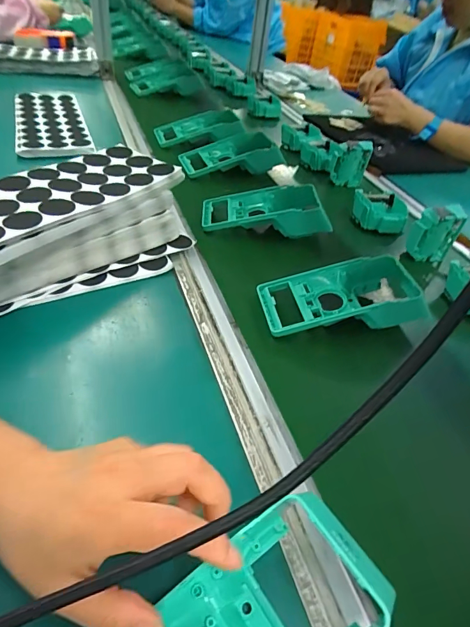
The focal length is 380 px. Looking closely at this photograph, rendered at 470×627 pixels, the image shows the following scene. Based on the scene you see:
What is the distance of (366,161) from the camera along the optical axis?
0.700m

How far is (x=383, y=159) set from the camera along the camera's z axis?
32.04 inches

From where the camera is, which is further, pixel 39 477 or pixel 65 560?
pixel 39 477

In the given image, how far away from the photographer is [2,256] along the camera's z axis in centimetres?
34.8

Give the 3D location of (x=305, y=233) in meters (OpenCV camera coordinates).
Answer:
(0.103, -0.117, 0.560)

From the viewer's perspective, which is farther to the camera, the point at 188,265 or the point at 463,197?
the point at 463,197

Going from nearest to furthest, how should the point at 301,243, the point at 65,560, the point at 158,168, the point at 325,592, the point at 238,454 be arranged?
the point at 65,560, the point at 325,592, the point at 238,454, the point at 158,168, the point at 301,243

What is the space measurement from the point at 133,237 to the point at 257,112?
26.18 inches

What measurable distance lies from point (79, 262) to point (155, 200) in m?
0.119

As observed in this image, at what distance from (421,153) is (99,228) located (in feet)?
2.552

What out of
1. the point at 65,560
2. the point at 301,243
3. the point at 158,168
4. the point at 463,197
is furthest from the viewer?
the point at 463,197

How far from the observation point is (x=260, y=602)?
0.236 m

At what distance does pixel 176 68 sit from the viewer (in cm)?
101.4

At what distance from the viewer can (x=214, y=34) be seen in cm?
177.7

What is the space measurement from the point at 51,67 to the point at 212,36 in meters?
1.099

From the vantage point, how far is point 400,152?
86.4 cm

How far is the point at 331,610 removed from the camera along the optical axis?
24.3cm

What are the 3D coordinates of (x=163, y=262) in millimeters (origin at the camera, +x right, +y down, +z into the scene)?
(-88, -63, 477)

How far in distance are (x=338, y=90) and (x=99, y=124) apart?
0.812m

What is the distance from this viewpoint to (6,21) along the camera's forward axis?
121.8cm

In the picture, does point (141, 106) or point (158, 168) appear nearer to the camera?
point (158, 168)

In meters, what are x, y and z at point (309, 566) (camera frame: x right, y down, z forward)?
(0.050, 0.172, 0.260)

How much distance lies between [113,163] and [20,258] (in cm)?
19.9
